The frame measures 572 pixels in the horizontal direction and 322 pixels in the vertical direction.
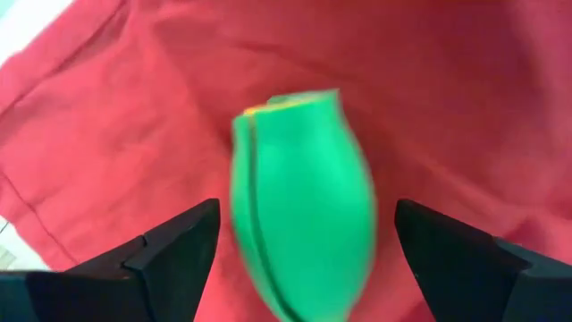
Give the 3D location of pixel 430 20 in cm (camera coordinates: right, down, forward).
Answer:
(5.3, -5.3, 10.6)

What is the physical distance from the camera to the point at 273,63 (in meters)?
0.117

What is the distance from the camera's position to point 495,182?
0.380 ft

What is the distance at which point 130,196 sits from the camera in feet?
0.438

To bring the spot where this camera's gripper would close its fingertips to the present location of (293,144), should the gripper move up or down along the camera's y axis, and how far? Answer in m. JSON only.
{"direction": "up", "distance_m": 0.026}

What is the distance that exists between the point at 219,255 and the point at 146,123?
6.9 cm

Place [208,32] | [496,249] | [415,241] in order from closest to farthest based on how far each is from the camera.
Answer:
[496,249], [415,241], [208,32]

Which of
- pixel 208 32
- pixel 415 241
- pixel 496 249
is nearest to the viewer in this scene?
pixel 496 249

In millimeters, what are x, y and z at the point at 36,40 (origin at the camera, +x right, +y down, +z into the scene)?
(-107, -52, 121)

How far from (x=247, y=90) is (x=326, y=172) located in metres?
0.048

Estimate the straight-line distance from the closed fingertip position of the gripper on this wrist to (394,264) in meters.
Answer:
0.054

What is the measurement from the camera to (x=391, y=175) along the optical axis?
12.4 centimetres

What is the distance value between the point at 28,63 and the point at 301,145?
0.125 m

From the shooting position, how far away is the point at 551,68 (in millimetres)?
101

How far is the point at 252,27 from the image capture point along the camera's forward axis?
114 millimetres

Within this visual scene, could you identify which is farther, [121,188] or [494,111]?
[121,188]

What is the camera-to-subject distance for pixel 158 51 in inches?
4.66

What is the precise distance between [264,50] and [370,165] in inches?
2.56

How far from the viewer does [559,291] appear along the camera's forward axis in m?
0.051

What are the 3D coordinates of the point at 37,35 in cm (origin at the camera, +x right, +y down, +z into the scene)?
(-10.5, -5.4, 12.0)

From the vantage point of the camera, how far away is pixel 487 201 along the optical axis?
11.8 centimetres

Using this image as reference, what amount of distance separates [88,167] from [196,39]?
3.02 inches

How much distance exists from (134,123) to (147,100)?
1.2 cm

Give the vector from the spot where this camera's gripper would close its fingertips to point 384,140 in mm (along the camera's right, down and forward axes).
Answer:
(30, -29, 11)

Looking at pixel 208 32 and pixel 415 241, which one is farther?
pixel 208 32

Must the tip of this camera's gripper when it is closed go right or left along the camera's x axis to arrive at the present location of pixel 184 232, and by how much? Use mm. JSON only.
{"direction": "left", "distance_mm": 37}

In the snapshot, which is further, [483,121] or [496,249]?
[483,121]
